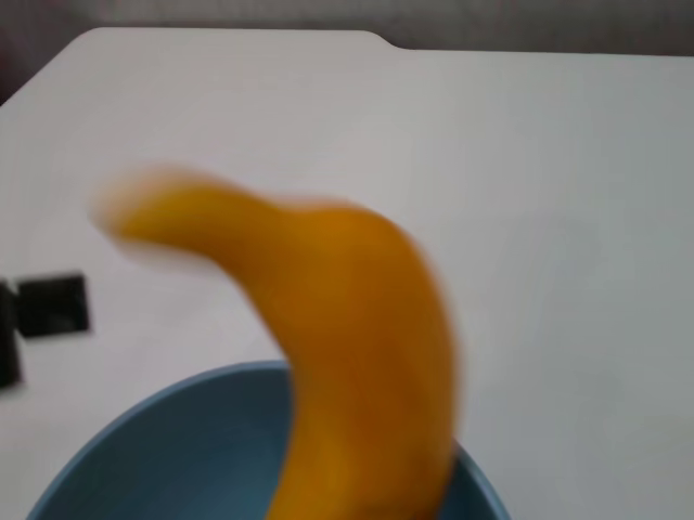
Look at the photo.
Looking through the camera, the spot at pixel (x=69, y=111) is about 65.0 cm away.
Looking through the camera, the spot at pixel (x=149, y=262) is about 45.4 cm away.
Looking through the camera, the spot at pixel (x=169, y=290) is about 42.8 cm away.
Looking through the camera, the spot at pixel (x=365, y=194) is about 43.2 cm away.
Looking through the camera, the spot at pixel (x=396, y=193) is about 42.4 cm away.
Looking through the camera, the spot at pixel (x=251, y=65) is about 60.5 cm away.
